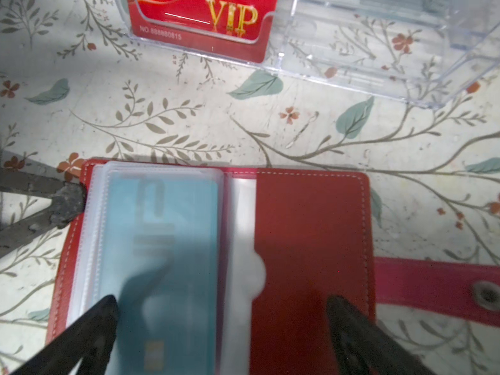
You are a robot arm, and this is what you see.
- How far forward of the tool tip is the teal credit card near (161, 238), along the tool axis (metres)? Roughly is fine.
= 0.02
- How far is the card holder near (309, 231) displaced sideways from the gripper fingers (metres)? Roughly is fine. Use signs: + is left.
= -0.04
- For this frame, decide whether the end effector is aligned with the teal credit card near (161, 238) to within 0.05 m. Reply YES or NO.
= YES.
- In the wrist cam view, is the card holder near (309, 231) up or down from where the gripper points, and by how much (metres)? Roughly is fine. Use signs: + is up.
= 0.02
